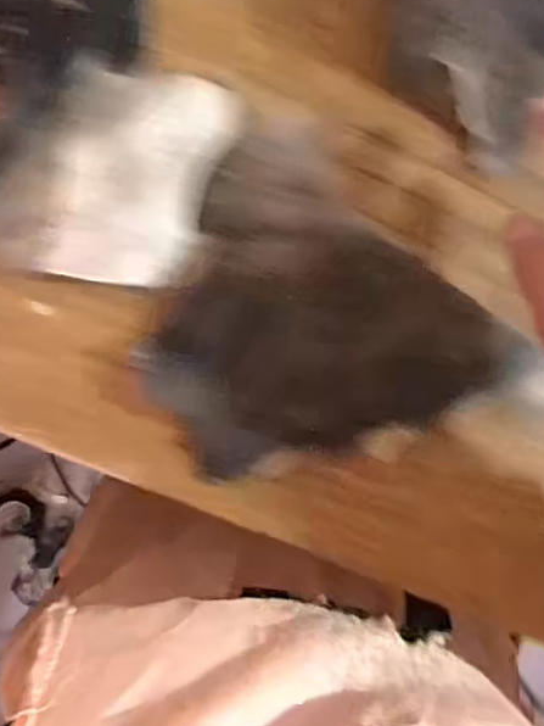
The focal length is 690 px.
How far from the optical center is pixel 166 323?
348mm

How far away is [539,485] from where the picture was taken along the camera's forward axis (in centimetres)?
35.0

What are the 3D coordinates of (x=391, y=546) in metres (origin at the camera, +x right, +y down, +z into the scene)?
(0.064, 0.096, 0.370)

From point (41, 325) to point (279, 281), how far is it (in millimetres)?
118

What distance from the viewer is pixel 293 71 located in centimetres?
36.1

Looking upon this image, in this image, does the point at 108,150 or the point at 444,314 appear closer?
the point at 108,150

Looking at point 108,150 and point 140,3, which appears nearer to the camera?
point 108,150

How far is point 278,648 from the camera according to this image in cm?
28.6

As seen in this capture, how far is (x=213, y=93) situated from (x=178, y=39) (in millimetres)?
59

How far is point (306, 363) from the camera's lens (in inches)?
13.47

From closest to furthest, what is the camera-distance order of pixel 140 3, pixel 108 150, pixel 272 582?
pixel 108 150, pixel 140 3, pixel 272 582

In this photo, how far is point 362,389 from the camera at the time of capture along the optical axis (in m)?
0.349

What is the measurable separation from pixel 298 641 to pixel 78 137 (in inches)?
9.24

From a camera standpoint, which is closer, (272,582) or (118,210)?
(118,210)

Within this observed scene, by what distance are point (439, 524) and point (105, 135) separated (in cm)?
25.3

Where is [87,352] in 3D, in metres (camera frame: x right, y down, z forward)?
(-0.091, -0.006, 0.352)

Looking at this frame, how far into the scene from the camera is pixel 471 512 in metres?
0.362

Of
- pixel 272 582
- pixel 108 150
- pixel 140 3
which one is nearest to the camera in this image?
pixel 108 150

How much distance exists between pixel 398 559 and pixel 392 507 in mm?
28

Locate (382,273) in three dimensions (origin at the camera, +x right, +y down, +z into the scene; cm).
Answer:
(5.5, -4.5, 33.9)

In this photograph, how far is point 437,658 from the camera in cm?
31.4

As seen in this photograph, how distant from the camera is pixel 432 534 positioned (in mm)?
367

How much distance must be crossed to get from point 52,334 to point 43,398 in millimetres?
32
